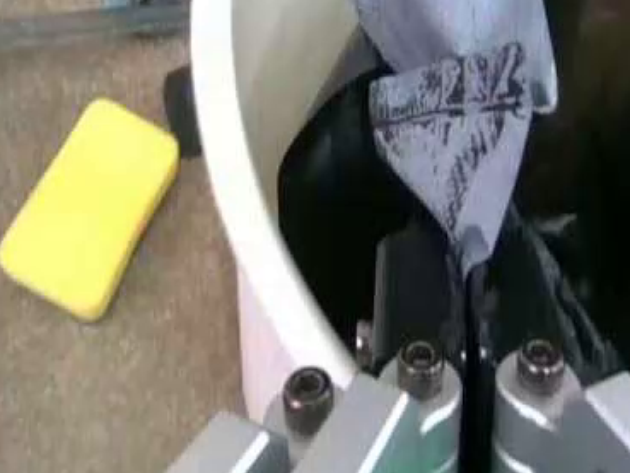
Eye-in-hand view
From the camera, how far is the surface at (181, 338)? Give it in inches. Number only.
16.2

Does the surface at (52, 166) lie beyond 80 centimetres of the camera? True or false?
False.

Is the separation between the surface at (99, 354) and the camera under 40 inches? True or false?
True.

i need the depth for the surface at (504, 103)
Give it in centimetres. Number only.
10.7

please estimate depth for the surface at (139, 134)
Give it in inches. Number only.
17.1

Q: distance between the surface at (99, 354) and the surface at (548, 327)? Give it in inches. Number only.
14.0

